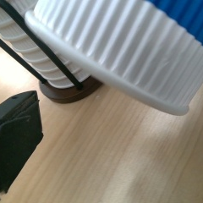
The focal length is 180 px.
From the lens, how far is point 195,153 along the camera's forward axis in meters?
0.134

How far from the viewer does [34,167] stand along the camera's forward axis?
0.633 ft

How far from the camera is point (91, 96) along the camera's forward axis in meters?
0.211

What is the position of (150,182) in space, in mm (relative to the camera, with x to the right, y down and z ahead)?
(38, 61, 137)

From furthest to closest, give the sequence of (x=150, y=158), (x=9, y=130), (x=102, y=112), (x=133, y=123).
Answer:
(x=102, y=112) → (x=133, y=123) → (x=150, y=158) → (x=9, y=130)

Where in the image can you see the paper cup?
[124, 46]

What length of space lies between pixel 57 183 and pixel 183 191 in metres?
0.109

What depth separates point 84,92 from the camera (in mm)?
207

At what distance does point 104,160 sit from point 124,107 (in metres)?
0.054

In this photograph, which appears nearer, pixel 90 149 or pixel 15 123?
pixel 15 123

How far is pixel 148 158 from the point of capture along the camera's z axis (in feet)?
0.482

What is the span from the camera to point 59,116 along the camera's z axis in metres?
0.217

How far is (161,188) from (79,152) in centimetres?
8.2

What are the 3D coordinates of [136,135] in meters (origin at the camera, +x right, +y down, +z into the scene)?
(0.032, 0.030, 0.162)

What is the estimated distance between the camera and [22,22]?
0.143 meters

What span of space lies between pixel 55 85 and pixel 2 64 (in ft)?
0.644

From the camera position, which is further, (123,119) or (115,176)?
(123,119)

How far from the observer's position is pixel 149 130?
0.159 metres
